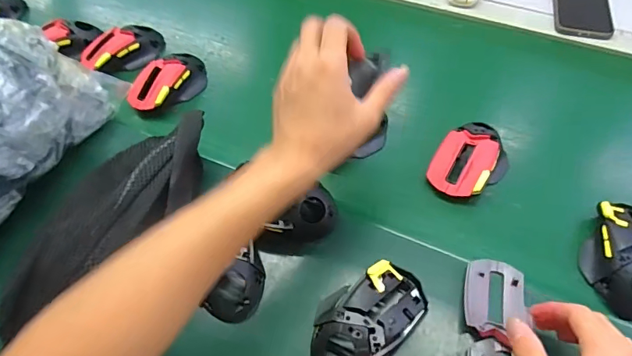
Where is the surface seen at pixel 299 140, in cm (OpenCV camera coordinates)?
(-1.3, -2.8, 33.7)

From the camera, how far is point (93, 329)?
9.97 inches

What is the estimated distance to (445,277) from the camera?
43.5 centimetres

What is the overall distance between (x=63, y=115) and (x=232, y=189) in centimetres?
28.3

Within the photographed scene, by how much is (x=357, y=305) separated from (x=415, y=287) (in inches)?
2.42

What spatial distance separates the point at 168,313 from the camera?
292 mm

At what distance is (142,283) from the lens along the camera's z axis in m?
0.270

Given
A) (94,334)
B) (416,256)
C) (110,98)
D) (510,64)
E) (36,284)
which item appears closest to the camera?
(94,334)

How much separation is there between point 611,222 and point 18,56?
2.008ft

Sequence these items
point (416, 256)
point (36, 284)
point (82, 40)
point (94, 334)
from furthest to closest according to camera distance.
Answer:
point (82, 40) → point (416, 256) → point (36, 284) → point (94, 334)

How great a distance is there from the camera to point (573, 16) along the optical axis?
637 millimetres

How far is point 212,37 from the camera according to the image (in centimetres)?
64.9

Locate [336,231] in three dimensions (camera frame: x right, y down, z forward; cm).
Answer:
(2.2, 5.7, 47.2)

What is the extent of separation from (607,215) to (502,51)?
0.512 meters

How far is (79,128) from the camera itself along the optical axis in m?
0.515

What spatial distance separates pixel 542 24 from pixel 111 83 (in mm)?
603

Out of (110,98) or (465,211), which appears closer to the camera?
(465,211)

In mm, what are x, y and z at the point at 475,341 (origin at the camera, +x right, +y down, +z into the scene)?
(143, 146, 394)

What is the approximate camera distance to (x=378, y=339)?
1.228 ft

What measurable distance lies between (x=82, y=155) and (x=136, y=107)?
89 millimetres

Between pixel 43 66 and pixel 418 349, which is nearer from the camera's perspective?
pixel 418 349

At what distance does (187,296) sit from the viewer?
301 millimetres

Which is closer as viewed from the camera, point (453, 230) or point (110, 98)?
point (453, 230)
